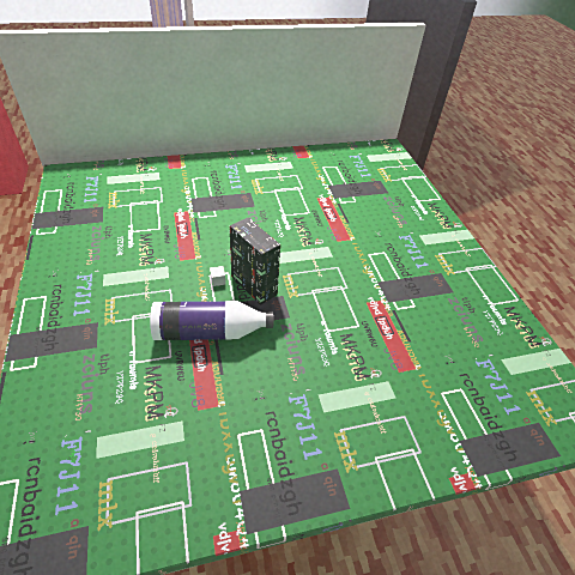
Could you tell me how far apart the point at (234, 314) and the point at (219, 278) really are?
0.14 metres

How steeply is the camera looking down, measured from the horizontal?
47°

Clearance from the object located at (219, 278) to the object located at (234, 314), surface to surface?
0.08 metres

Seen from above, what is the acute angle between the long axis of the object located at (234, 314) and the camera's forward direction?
83°

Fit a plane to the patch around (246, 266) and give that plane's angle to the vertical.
0°

